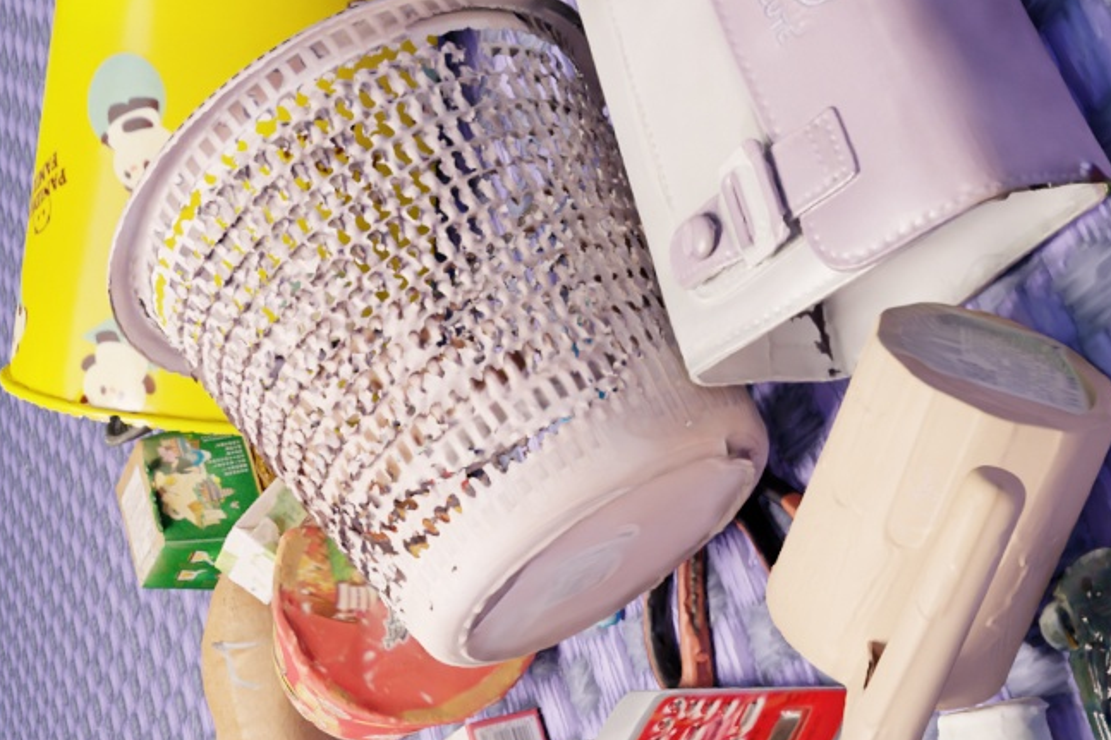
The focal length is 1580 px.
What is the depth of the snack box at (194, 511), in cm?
107.7
